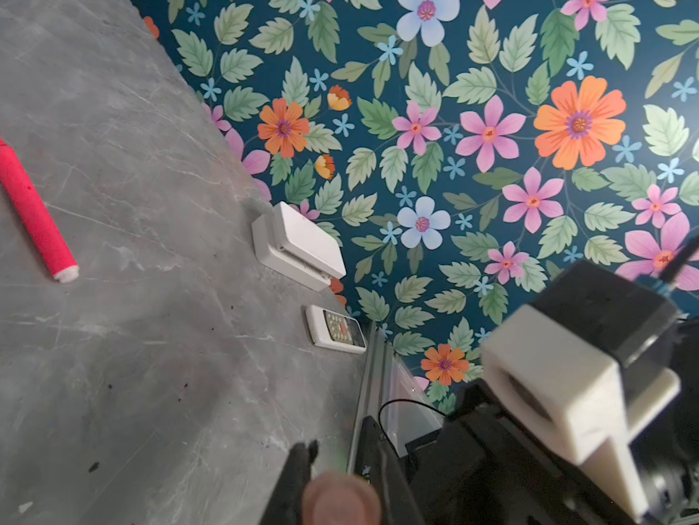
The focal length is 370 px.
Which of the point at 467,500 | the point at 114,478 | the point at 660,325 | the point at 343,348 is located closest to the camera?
the point at 660,325

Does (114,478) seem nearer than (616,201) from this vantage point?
Yes

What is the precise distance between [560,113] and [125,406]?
62.1cm

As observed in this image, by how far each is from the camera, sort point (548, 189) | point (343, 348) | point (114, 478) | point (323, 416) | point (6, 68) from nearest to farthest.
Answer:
point (114, 478)
point (6, 68)
point (323, 416)
point (343, 348)
point (548, 189)

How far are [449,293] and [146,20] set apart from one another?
65.8 centimetres

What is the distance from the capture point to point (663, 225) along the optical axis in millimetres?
577

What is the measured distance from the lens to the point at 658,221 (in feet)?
1.889

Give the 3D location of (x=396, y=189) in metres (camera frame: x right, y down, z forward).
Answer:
(0.076, -0.115, 0.627)

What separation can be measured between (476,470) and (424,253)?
511 mm

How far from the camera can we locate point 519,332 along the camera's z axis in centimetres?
11.6

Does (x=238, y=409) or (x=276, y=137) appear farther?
(x=276, y=137)

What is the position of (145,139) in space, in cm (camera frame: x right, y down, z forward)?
(-22.7, -12.8, 40.8)

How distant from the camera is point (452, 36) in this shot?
530 millimetres

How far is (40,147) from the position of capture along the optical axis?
292 millimetres

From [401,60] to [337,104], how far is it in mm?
114

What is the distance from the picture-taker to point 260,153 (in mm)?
635

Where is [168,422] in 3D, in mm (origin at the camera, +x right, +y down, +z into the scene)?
(-135, 111, 279)

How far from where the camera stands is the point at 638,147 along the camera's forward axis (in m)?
0.544

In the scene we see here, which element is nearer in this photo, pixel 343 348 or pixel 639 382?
pixel 639 382

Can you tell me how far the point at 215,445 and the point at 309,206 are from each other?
1.399ft

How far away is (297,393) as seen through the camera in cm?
42.2

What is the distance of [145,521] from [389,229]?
0.505 meters

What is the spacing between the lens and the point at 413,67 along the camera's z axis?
0.553 meters
